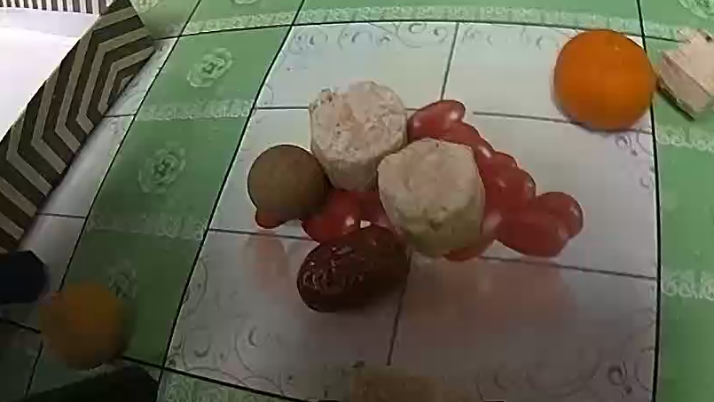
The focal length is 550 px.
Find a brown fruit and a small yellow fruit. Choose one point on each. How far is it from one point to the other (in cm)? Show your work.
Brown fruit: pixel (346, 272), depth ≈ 13.6 cm
Small yellow fruit: pixel (84, 321), depth ≈ 13.9 cm
Gap across the image ≈ 8.0 cm
Depth gap = 13.9 - 13.6 = 0.3 cm
Straight-line distance = sqrt(gap across the image^2 + depth gap^2) = sqrt(8.0^2 + 0.3^2) = 8.0 cm
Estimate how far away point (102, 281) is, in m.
0.167
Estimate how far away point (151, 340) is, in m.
0.154
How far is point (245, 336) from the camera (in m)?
0.149
